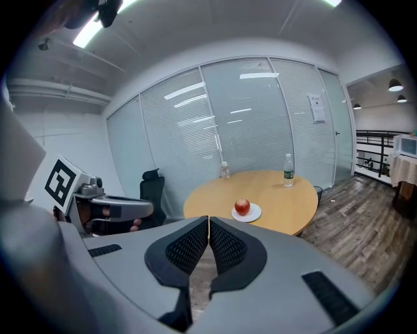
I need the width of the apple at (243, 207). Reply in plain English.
A gripper closing on the apple at (243, 207) needs an opening of about 7.7 centimetres.
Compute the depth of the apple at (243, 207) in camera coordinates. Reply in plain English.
The apple at (243, 207) lies at roughly 42.3 centimetres from the camera.
